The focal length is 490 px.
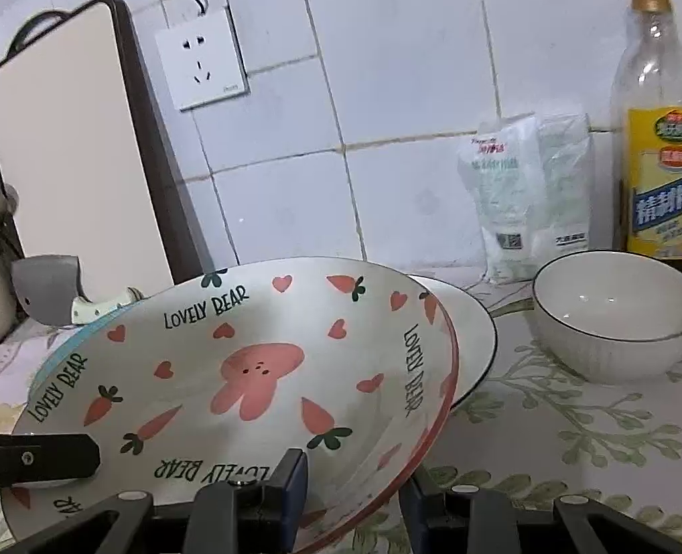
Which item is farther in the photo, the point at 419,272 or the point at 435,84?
the point at 419,272

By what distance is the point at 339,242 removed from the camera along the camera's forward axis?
0.53m

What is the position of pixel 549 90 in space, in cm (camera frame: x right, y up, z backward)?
(18.1, 17.1, -39.4)

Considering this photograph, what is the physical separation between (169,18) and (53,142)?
20.9 centimetres

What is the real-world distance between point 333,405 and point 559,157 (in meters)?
0.32

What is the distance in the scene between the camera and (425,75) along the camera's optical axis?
42.2cm

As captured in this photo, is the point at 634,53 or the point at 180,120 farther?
the point at 180,120

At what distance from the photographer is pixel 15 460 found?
0.442 ft

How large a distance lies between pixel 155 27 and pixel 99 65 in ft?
0.24

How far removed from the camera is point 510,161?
0.40 meters

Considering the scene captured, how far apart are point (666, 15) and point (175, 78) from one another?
0.46m

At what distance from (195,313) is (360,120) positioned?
283 millimetres

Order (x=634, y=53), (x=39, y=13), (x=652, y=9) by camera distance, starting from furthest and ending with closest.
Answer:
(x=39, y=13) → (x=634, y=53) → (x=652, y=9)

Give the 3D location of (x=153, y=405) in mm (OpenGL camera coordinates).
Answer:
(-86, -56, -210)

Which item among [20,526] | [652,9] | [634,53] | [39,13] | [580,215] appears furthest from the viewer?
[39,13]

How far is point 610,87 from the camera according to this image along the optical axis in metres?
0.37

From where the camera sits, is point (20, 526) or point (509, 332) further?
point (509, 332)

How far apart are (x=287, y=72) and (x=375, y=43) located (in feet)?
0.30

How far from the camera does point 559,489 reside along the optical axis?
9.20 inches

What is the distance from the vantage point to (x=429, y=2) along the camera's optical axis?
38.8 cm

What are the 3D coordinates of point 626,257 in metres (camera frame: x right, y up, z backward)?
(0.212, 0.021, -0.330)

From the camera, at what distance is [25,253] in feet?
1.99

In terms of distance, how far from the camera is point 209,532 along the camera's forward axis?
0.237ft
